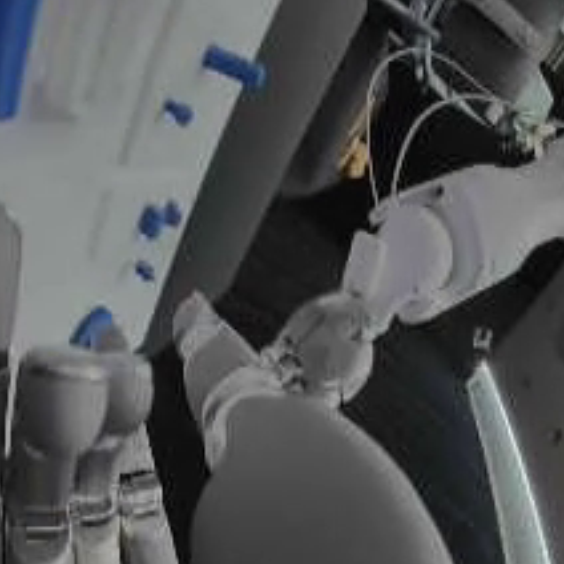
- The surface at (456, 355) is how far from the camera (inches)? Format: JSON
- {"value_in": 118.2}
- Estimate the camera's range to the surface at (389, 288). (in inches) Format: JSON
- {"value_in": 15.5}
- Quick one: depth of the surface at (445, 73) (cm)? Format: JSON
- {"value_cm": 125.4}
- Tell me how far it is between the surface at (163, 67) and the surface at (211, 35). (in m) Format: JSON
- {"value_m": 0.056}
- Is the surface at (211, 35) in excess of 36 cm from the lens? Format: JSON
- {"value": false}
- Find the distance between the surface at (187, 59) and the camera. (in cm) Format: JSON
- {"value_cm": 25.6}
